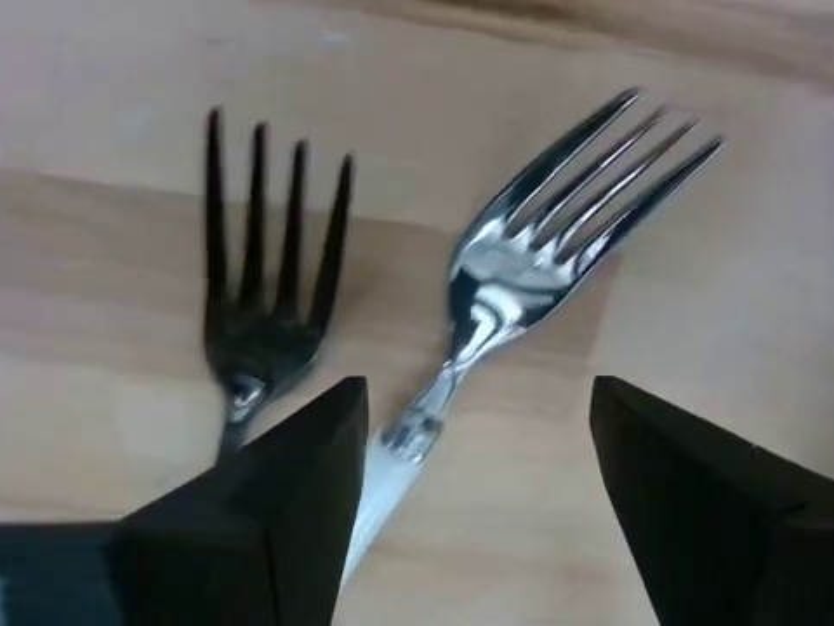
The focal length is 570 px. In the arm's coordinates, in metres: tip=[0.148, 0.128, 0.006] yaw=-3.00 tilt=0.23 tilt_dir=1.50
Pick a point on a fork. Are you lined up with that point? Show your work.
Fork: pixel (525, 258)
Going straight down, the gripper lands at: (491, 363)
Gap right in the image ~ 0.005 m
Gap up in the image ~ 0.027 m
Image right, in the arm's axes = (cos(yaw), sin(yaw)) = (cos(-3.00), sin(-3.00)) = (-0.990, -0.141)
Image up, in the arm's axes = (-sin(yaw), cos(yaw)) = (0.141, -0.990)
Move = gap right * image right + gap up * image up = 0.005 * (-0.990, -0.141) + 0.027 * (0.141, -0.990) = (-0.001, -0.027) m
Goal = tip + move = (0.148, 0.128) + (-0.001, -0.027) = (0.147, 0.101) m
Distance to move = sqrt((-0.001)**2 + (-0.027)**2) = 0.027 m
Lined up (within 0.02 m)? 0.027 >= 0.02, so no
